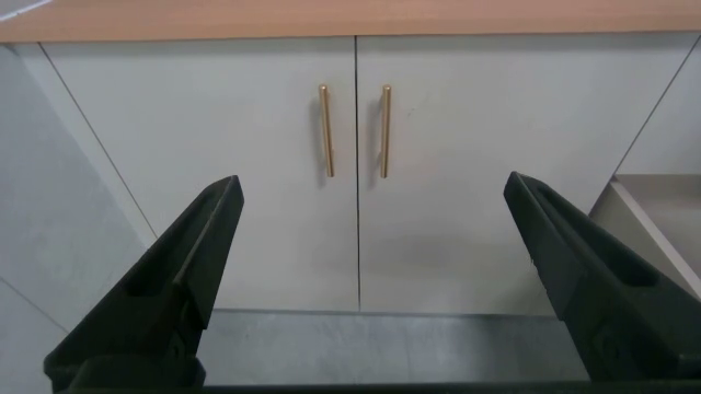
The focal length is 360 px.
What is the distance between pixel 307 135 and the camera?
1.633 ft

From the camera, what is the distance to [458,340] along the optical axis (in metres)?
0.884

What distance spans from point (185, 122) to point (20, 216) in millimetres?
226

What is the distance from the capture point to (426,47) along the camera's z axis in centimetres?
41.0

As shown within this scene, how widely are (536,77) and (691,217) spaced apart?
0.433m

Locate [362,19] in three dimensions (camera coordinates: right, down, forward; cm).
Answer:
(1.5, -19.3, 38.2)

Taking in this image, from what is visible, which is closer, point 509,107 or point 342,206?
point 509,107

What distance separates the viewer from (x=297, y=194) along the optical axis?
57.4cm

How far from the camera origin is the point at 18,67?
428 millimetres

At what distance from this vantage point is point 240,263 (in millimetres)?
704

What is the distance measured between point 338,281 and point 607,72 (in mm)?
559

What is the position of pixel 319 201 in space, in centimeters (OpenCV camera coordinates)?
(-4.7, 0.3, 58.5)

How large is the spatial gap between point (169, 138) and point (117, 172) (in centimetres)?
12.1

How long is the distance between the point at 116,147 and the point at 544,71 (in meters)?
0.585

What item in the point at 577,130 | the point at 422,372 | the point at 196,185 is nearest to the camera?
the point at 577,130

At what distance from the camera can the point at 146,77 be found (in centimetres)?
44.3

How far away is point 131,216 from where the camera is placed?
0.616 m

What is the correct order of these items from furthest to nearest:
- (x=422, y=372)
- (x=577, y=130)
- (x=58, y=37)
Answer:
(x=422, y=372) → (x=577, y=130) → (x=58, y=37)

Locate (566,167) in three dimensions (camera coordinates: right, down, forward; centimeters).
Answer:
(32.7, -4.7, 53.2)

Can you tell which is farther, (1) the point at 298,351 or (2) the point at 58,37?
(1) the point at 298,351

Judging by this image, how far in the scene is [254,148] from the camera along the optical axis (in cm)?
51.4

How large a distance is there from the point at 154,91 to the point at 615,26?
0.539 m
